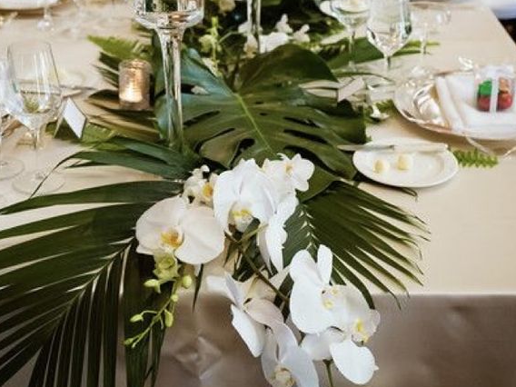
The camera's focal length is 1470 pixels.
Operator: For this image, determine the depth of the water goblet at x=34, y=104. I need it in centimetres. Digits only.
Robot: 210
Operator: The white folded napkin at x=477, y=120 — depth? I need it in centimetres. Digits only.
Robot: 225
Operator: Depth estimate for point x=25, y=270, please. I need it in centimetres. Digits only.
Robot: 188
